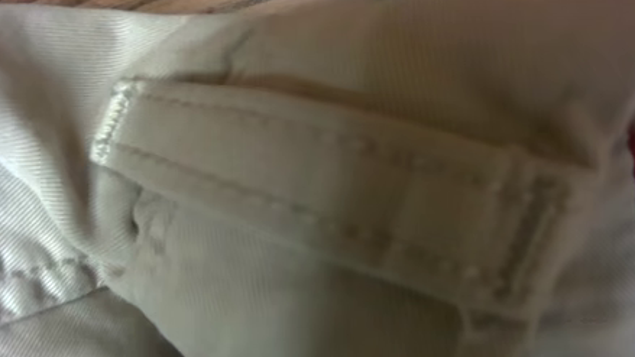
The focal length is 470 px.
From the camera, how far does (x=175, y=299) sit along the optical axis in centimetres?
8.5

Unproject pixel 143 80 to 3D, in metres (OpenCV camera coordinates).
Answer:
(-0.035, -0.020, 0.092)

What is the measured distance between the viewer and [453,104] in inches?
2.95

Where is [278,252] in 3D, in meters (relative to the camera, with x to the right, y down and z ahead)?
(-0.007, 0.012, 0.076)

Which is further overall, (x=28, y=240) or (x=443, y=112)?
(x=28, y=240)

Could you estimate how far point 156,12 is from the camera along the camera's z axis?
0.093 metres

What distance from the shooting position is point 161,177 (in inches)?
3.39

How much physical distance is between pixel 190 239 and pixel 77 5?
5.6 cm

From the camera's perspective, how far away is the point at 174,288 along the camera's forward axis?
0.085 m

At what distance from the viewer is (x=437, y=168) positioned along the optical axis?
0.233 ft

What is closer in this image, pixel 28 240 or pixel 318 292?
pixel 318 292

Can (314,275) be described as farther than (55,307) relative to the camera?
No

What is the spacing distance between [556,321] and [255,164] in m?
0.063

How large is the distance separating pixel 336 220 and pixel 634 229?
0.175 ft

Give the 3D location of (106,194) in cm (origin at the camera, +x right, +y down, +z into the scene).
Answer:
(-4.4, 0.3, 9.3)

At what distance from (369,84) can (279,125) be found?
0.052ft

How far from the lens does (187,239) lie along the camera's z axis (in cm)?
8.4

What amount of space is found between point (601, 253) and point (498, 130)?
0.111 feet

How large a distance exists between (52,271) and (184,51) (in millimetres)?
57

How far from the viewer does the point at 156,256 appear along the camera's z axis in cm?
8.8

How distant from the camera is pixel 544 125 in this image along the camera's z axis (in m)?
0.074
